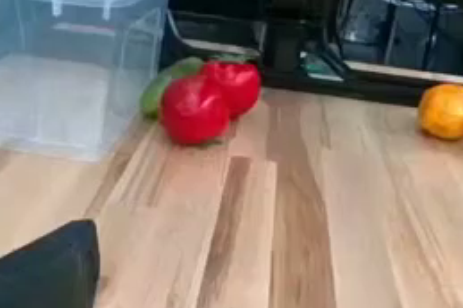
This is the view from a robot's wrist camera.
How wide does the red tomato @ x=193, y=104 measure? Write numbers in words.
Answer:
six centimetres
